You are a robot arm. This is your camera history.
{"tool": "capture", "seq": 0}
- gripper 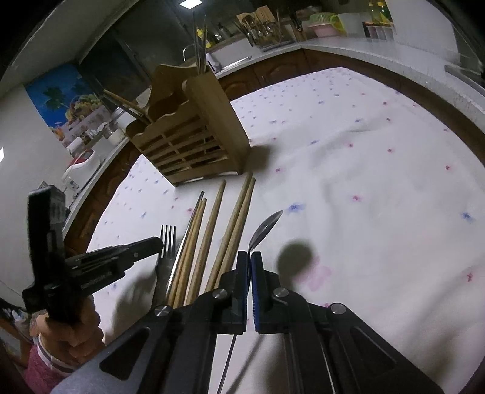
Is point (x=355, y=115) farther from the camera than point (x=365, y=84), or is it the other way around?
point (x=365, y=84)

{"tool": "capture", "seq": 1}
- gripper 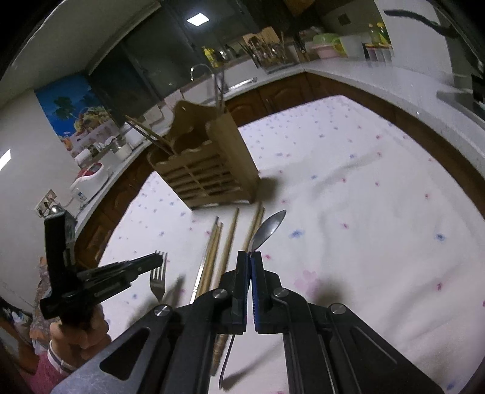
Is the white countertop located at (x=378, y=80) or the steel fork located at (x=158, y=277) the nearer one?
steel fork

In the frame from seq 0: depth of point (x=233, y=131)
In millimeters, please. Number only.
231

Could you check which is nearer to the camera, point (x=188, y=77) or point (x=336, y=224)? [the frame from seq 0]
point (x=336, y=224)

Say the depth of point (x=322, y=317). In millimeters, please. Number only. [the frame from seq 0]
66

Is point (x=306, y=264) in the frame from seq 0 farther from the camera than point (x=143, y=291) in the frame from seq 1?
No

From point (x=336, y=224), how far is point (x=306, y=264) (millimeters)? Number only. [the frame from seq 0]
41

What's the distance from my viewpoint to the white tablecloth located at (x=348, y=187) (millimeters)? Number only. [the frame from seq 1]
221

